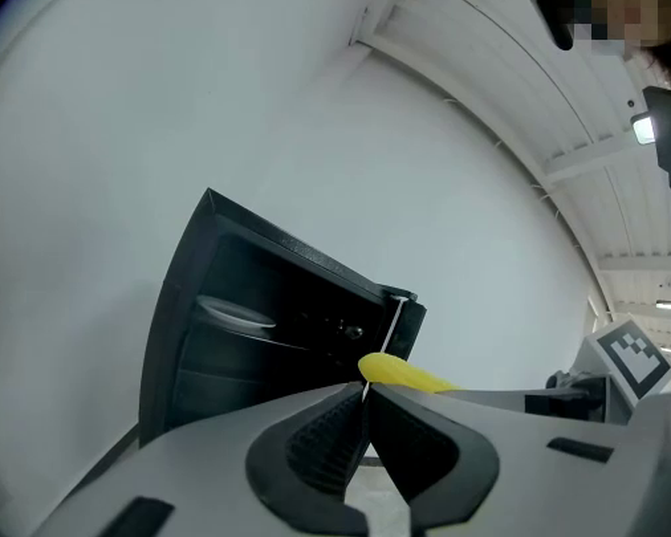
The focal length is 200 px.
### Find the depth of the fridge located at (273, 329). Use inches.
16.9

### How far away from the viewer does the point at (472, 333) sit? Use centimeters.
112.2

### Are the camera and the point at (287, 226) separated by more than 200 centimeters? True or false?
False

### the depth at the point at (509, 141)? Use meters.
1.172

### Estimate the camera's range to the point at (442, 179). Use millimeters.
1125

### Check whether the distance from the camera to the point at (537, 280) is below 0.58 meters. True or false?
False

